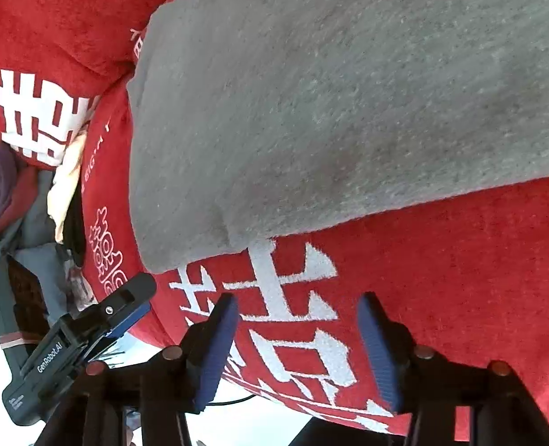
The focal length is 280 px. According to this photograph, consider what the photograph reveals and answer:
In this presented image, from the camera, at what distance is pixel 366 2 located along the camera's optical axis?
0.244ft

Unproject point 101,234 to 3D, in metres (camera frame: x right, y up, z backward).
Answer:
(-0.334, -0.020, -0.459)

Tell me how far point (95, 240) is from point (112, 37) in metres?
0.397

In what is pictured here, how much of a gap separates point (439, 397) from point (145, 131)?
0.799 feet

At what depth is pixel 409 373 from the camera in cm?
6.7

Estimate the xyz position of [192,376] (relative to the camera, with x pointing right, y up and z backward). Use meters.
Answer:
(-0.026, -0.046, -0.072)

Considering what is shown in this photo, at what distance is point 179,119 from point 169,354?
5.64 inches

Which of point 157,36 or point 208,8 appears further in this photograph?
point 157,36

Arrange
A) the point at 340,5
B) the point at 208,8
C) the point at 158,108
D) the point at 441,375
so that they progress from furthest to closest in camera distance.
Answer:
the point at 158,108 > the point at 208,8 > the point at 340,5 > the point at 441,375

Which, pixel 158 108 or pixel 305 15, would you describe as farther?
pixel 158 108

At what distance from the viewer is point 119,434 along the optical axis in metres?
0.053

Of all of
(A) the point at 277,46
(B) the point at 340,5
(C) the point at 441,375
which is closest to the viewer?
(C) the point at 441,375

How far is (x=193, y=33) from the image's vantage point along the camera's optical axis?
15.8 cm

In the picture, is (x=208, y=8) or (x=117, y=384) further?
(x=208, y=8)

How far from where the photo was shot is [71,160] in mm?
530

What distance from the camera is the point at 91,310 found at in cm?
20.9

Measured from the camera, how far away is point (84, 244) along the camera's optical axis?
0.590 m

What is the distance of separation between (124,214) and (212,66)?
0.305m

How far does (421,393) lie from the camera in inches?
2.21

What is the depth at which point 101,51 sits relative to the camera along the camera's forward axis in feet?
1.041

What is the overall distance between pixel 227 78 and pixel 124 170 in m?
0.311

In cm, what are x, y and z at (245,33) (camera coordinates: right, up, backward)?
(-1.7, 9.9, -12.0)

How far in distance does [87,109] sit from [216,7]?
1.570 feet
